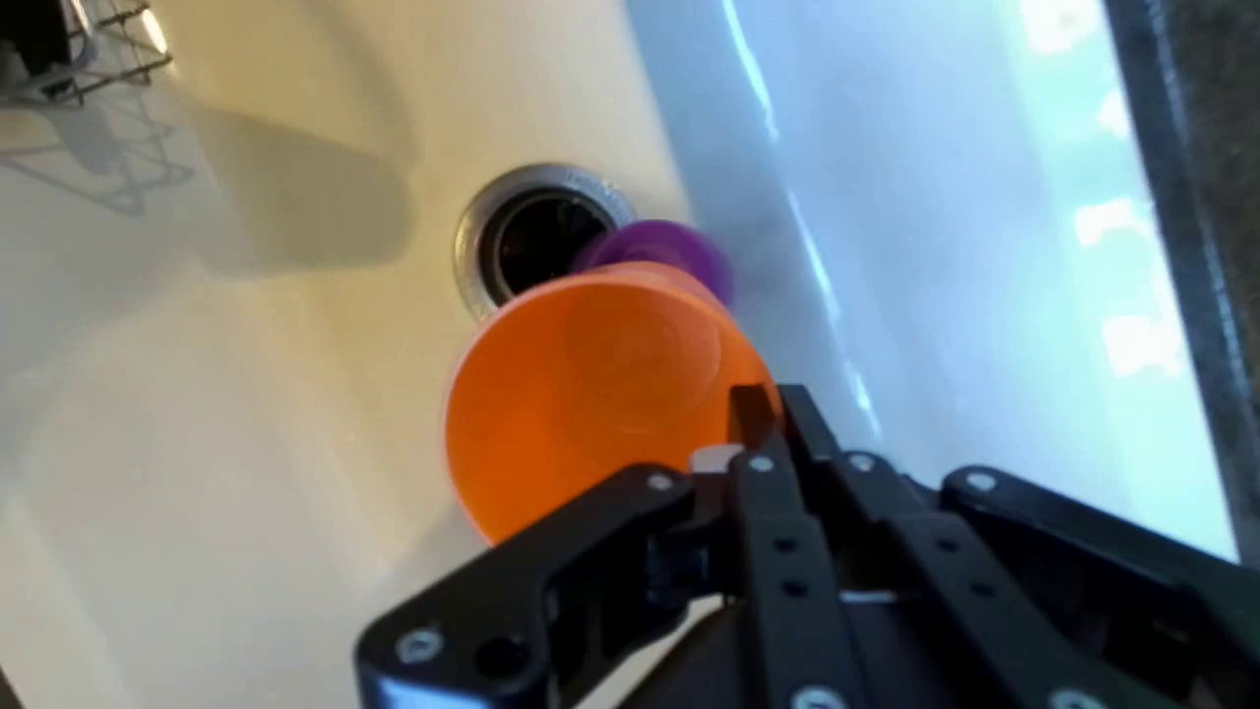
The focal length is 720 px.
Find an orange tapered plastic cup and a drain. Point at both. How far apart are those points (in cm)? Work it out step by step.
Orange tapered plastic cup: at (605, 362), depth ≈ 21.2 cm
Drain: at (548, 205), depth ≈ 43.6 cm
Difference in the image plane ≈ 10.3 cm
Depth difference = 43.6 − 21.2 = 22.4 cm
Straight-line distance = √(difference in the image plane² + depth difference²) = √(10.3² + 22.4²) = 24.7 cm
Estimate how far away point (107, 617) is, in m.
0.273
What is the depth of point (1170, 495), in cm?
42.6
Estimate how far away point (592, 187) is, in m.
0.433
